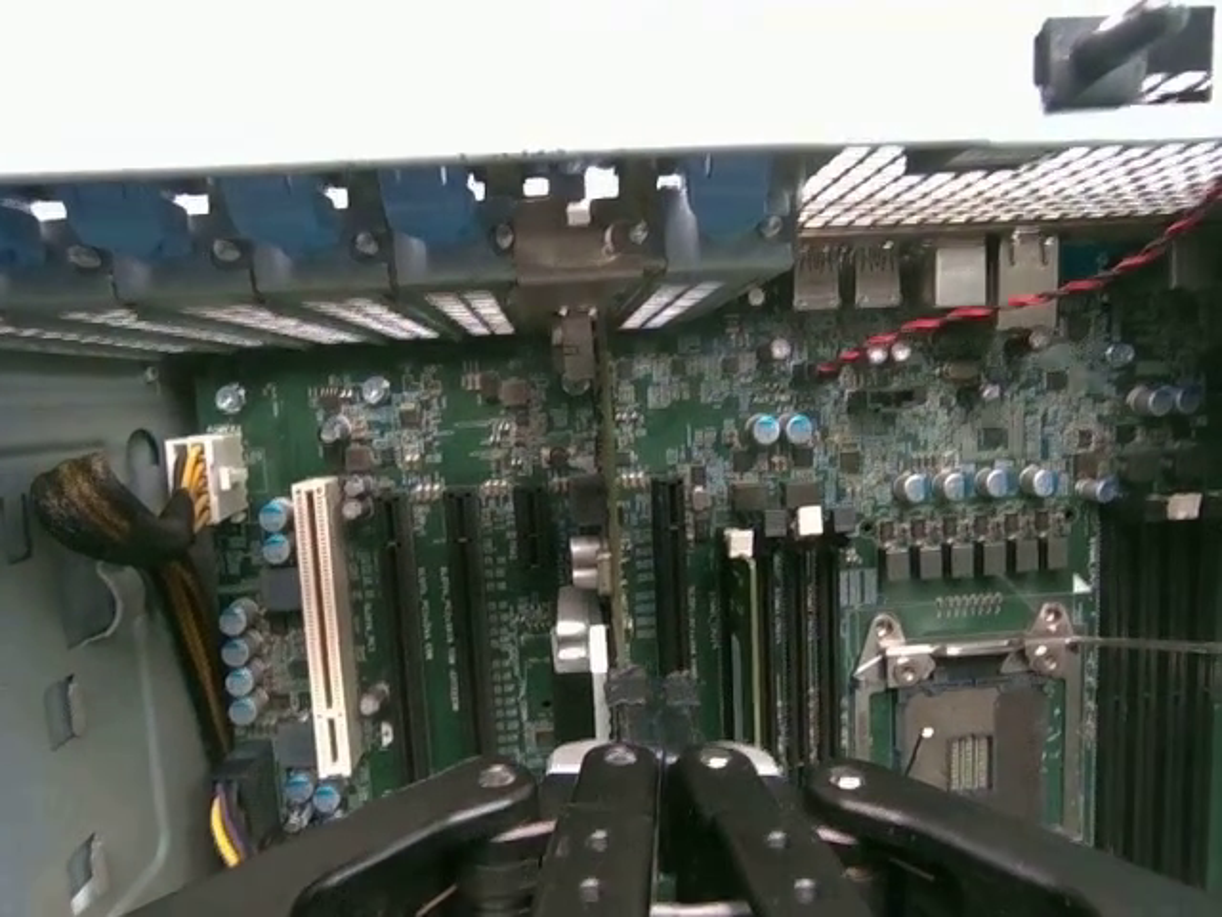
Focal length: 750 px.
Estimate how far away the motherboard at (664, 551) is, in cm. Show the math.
True size: about 27.6 cm
Endpoints: (215, 549), (1099, 553)
Size in the image = sqrt((1099 - 215)^2 + (553 - 549)^2) = 884 px
Depth = focal length * true size / size in the image = 750 * 27.6 / 884 = 23.4 cm
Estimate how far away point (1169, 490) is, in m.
0.237
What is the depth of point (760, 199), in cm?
10.5
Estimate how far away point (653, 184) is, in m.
0.113
